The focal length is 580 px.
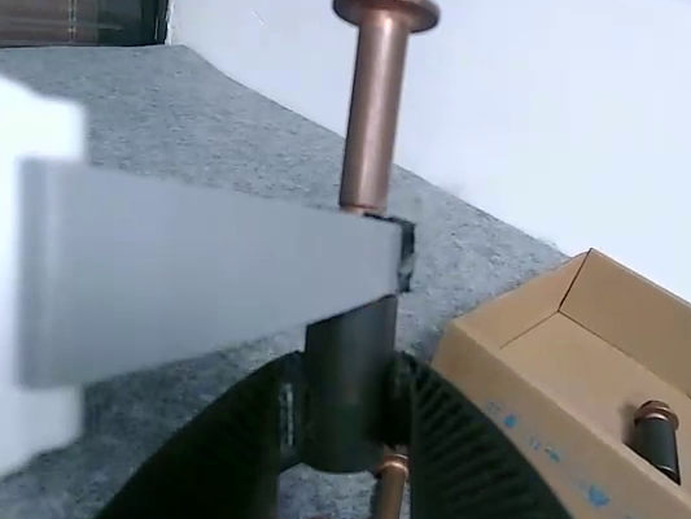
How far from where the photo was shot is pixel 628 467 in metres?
0.212

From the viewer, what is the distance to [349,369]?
0.399 ft

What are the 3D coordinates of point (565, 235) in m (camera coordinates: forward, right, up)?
(0.463, 0.178, 0.019)

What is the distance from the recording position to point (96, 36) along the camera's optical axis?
675 millimetres

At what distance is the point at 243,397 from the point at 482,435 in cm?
4.4

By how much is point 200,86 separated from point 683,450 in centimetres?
53.5

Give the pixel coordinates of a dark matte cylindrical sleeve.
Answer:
[348,400]

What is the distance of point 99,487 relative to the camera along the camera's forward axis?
220 mm

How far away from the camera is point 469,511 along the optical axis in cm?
8.3

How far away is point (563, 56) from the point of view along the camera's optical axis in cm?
42.5

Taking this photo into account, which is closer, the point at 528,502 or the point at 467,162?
the point at 528,502

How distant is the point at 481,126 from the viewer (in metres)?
0.485

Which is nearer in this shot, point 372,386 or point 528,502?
point 528,502

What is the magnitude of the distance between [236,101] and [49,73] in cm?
16.9

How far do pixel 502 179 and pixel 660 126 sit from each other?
0.127 meters

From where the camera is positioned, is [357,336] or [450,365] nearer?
[357,336]

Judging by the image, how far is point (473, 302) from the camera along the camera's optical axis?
0.374m

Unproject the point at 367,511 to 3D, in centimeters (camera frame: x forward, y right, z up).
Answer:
(23.1, 0.9, -9.9)
